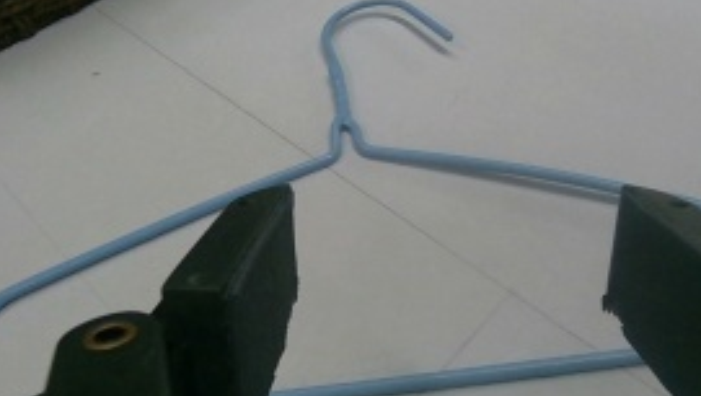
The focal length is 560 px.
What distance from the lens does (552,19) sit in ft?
0.88

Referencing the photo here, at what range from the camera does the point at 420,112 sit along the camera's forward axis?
239 mm

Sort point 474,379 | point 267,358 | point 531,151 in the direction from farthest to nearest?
point 531,151 → point 474,379 → point 267,358

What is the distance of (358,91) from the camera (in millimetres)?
252

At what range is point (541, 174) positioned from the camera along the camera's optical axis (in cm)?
20.6

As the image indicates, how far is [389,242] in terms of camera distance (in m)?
0.20

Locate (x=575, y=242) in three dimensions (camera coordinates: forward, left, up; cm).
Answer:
(18.8, -7.8, -1.5)

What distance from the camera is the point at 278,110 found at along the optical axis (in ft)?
0.83

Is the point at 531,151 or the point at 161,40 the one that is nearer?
the point at 531,151

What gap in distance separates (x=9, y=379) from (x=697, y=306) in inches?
7.80

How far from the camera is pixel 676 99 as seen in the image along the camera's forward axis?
22.3cm

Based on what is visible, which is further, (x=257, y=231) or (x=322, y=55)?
(x=322, y=55)

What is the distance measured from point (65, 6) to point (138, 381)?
12.31 inches

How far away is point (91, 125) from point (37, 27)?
94mm

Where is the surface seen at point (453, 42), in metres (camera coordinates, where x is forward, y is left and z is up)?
(0.266, -0.050, 0.074)

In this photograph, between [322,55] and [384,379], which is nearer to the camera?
[384,379]

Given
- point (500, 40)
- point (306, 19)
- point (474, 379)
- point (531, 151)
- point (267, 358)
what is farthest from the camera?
point (306, 19)

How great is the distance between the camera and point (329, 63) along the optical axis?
0.27m

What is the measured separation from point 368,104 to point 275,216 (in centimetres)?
16.3

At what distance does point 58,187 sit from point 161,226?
5.5 centimetres

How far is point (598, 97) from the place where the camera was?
0.754 ft

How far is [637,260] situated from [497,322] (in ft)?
0.30

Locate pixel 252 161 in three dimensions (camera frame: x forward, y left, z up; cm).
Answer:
(23.4, 3.9, 1.5)
